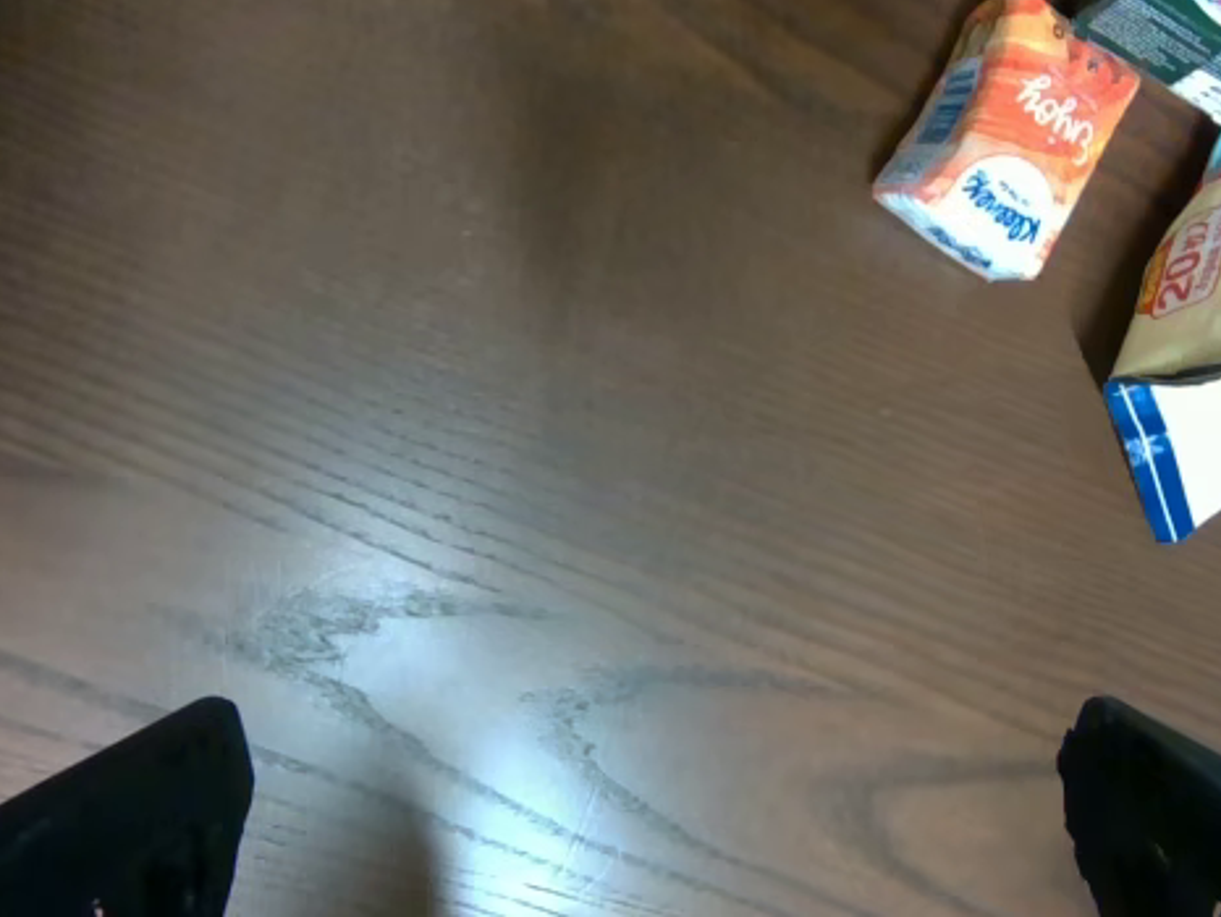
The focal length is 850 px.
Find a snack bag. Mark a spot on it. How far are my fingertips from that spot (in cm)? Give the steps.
Where the fingertips would meet: at (638, 749), depth ≈ 9.5 cm
Snack bag: at (983, 182), depth ≈ 24.7 cm
Ahead = object depth - fingertip depth = 24.7 - 9.5 = 15.2 cm
Right of the fingertips ≈ 9.9 cm
Down from the fingertips ≈ -11.1 cm
Straight-line distance = sqrt(ahead^2 + right^2 + down^2) = sqrt(15.2^2 + 9.9^2 + (-11.1)^2) = 21.3 cm
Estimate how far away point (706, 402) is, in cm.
28.0
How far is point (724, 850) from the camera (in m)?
0.306
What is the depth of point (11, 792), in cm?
26.6
